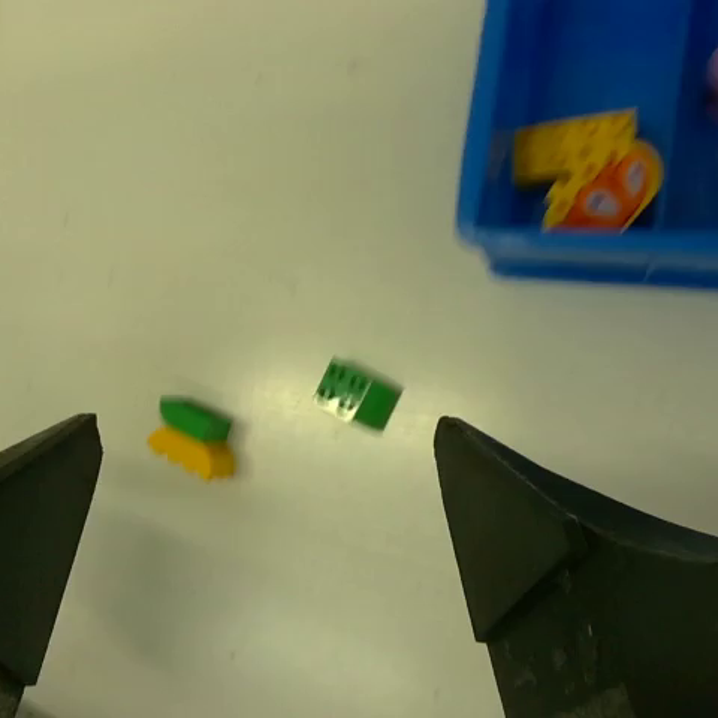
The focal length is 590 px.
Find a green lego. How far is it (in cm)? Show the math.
Position in the image: (350, 392)
Edge pixels: (322, 379), (391, 414)
Apparent size = √((391 - 322)² + (414 - 379)²) = 77 px
Actual size ≈ 5.1 cm
Distance = focal length × actual size / apparent size = 590 × 5.1 / 77 = 39.1 cm
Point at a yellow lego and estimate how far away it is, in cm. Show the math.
Position in the image: (210, 459)
Edge pixels: (148, 443), (233, 466)
Apparent size = √((233 - 148)² + (466 - 443)²) = 88 px
Actual size ≈ 6.6 cm
Distance = focal length × actual size / apparent size = 590 × 6.6 / 88 = 44.2 cm
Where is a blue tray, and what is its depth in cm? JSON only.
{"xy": [560, 59], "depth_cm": 36.5}
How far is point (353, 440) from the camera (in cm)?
39.5
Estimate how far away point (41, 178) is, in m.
0.581
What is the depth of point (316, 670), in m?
0.386
